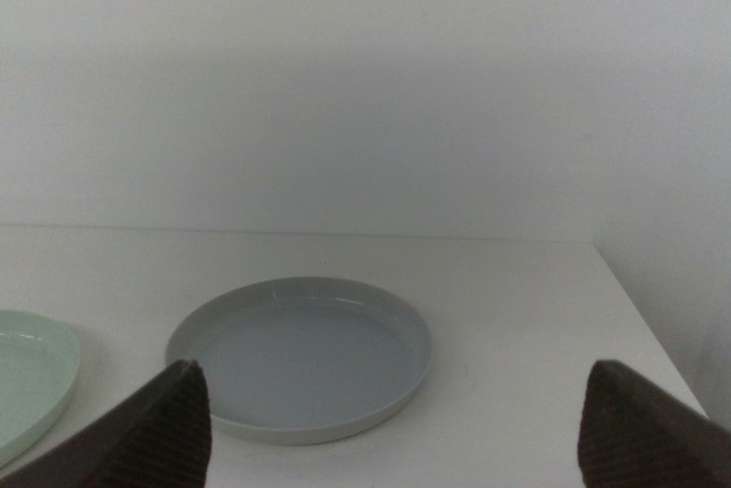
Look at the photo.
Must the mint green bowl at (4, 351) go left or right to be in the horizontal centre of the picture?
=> right
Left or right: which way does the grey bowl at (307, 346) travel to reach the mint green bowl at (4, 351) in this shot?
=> left
